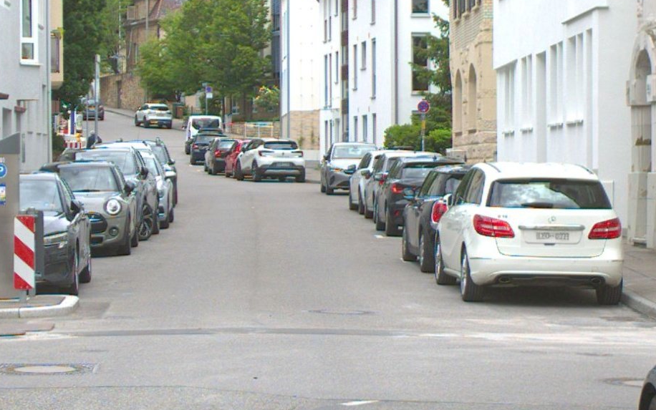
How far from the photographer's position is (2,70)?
52.1m

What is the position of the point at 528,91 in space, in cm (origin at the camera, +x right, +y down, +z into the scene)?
(458, -259, 5632)

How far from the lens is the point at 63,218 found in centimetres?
2534

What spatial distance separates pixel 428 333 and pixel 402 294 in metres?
6.01

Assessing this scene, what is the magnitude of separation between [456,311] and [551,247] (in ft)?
4.85

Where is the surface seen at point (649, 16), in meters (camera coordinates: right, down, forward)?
(5.27, -3.08, 40.54)

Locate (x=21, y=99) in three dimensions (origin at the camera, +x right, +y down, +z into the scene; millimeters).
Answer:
(-6855, -2328, 54639)

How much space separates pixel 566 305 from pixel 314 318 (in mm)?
4187

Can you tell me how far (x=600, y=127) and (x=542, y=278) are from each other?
17014 mm

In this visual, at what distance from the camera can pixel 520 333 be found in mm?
23394

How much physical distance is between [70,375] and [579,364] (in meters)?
4.44

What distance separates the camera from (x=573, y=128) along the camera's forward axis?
155 feet

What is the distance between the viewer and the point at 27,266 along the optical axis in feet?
82.6

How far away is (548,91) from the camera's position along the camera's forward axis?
52.5 metres

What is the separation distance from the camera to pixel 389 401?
16.7 meters

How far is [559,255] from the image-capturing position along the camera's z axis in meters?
26.9

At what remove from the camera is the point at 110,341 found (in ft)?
69.7
